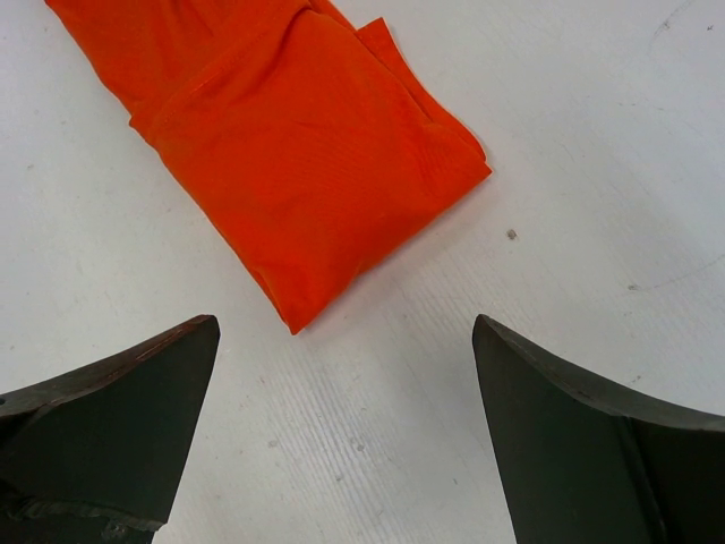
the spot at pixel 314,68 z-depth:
28.4 cm
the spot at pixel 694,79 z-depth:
26.3 cm
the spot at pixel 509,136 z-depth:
28.1 cm
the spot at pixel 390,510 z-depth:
25.8 cm
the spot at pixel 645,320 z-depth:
24.7 cm
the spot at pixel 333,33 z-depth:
28.6 cm
